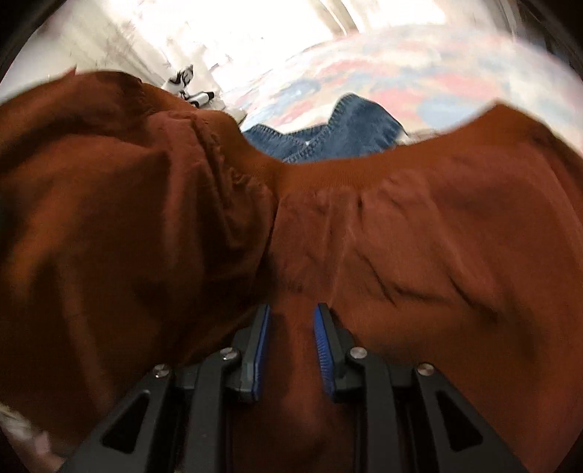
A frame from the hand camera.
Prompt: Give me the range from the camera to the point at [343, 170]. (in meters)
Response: around 0.163 m

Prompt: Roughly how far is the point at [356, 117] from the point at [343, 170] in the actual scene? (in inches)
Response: around 3.8 in

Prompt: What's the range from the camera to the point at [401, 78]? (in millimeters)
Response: around 272 mm

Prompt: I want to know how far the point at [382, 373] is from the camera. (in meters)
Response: around 0.060 m

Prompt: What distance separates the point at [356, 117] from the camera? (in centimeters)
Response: around 21.2 cm

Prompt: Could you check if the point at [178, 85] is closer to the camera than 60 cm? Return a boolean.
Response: true

